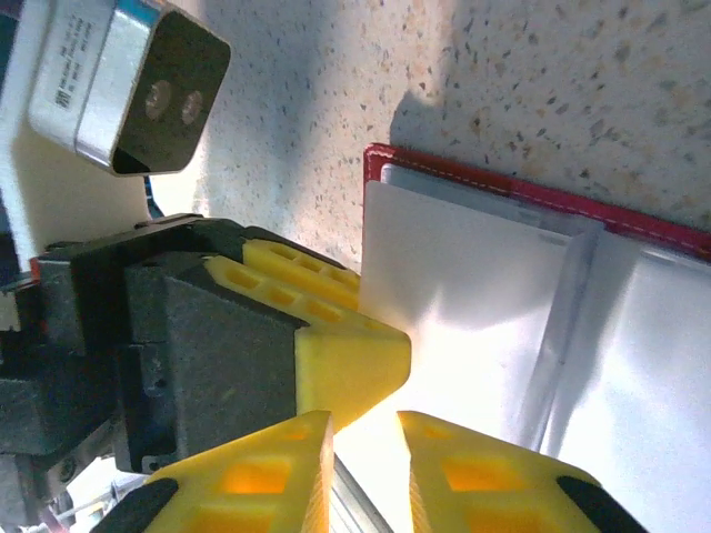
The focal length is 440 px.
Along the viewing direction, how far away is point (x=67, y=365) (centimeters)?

~10.2 cm

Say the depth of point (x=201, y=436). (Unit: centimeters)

~11.4 cm

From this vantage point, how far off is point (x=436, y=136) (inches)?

~5.1 in

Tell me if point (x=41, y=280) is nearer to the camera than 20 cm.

yes

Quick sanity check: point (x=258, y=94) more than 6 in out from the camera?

yes

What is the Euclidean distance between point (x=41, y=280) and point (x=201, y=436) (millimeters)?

~55 mm

